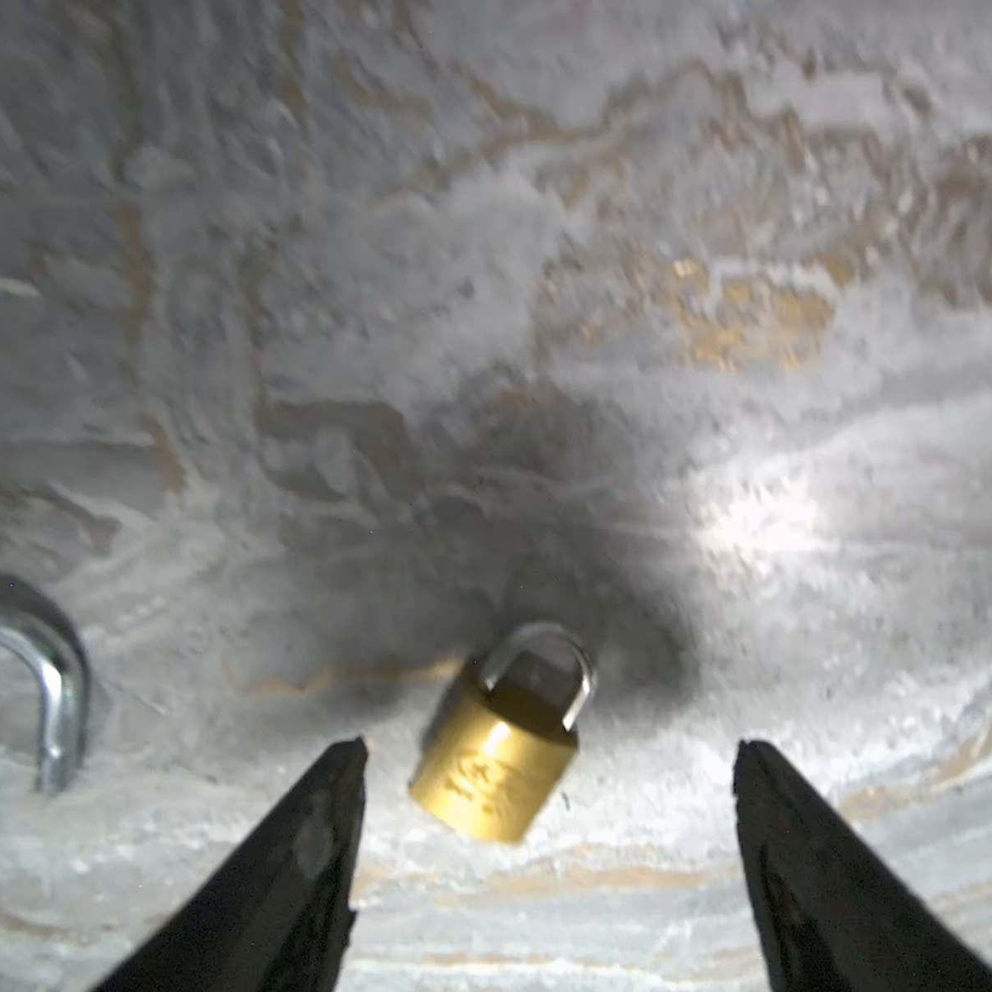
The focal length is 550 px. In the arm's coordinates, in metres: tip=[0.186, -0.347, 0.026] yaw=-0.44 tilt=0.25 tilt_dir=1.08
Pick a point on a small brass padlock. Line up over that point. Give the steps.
Small brass padlock: at (503, 749)
Going straight down, the gripper lands at: (547, 750)
Error right in the image: about -0.007 m
Error up in the image: about 0.001 m
Image right, in the arm's axes = (cos(yaw), sin(yaw)) = (cos(-0.44), sin(-0.44)) = (0.905, -0.426)
Image up, in the arm's axes = (-sin(yaw), cos(yaw)) = (0.426, 0.905)
Move = error right * image right + error up * image up = -0.007 * (0.905, -0.426) + 0.001 * (0.426, 0.905) = (-0.006, 0.004) m
Goal = tip + move = (0.186, -0.347) + (-0.006, 0.004) = (0.180, -0.343) m
Length of the move = sqrt((-0.006)^2 + 0.004^2) = 0.007 m
Lined up already (within 0.02 m)? 0.007 < 0.02, so yes
